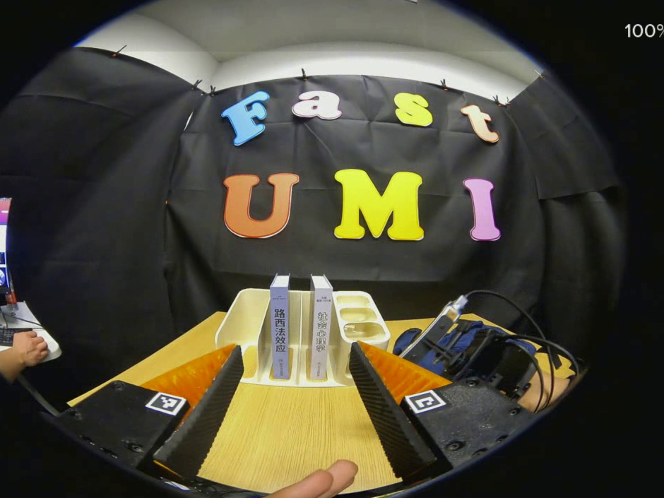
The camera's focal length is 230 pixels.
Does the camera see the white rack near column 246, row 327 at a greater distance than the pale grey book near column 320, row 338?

Yes

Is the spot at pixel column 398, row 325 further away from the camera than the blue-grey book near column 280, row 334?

Yes

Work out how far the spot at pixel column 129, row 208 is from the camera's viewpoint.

It's roughly 58.1 cm from the lens.

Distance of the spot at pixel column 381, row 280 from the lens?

Depth: 82.1 cm.

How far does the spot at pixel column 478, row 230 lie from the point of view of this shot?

Depth: 76.8 cm.

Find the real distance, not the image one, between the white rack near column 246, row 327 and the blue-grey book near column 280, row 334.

Estimated: 21.0 cm.

